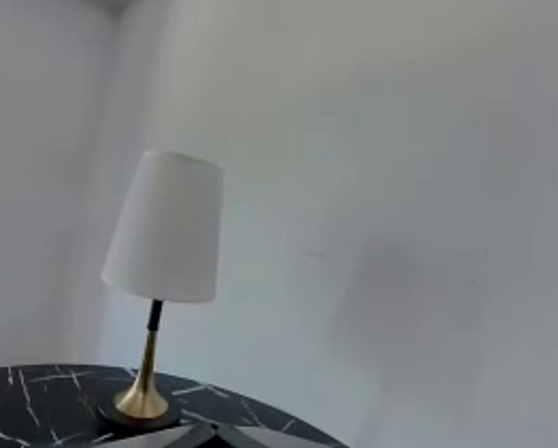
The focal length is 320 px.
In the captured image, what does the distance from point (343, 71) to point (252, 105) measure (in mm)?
222

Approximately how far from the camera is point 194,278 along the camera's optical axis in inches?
14.68

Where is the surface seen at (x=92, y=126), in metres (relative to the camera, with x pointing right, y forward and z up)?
(-0.839, 1.314, 0.475)

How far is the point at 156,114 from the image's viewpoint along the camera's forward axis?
973mm

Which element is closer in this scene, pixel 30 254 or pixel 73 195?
pixel 30 254

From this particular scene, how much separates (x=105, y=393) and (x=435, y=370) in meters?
0.519

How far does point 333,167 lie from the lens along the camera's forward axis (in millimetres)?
587

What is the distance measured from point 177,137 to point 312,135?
17.31 inches

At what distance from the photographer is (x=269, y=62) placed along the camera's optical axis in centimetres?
71.5

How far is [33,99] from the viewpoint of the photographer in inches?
43.29

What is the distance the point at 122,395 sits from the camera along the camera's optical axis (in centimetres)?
39.5

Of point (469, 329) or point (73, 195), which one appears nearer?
point (469, 329)

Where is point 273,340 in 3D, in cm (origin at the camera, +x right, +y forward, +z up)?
(-0.6, 59.6, -22.3)

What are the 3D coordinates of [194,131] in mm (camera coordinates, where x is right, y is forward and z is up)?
(-219, 838, 254)

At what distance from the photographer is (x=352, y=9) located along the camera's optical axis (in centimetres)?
60.6

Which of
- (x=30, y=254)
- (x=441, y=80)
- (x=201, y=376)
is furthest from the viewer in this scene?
(x=30, y=254)

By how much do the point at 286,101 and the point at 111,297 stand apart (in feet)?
2.785

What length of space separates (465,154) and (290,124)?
1.080 feet

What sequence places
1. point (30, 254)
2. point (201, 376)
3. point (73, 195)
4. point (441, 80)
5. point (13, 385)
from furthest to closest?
1. point (73, 195)
2. point (30, 254)
3. point (201, 376)
4. point (441, 80)
5. point (13, 385)

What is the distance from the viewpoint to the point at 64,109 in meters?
1.212

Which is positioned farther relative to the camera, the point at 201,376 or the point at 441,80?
the point at 201,376

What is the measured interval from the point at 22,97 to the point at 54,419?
1.349 metres

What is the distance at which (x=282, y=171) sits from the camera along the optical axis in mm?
651
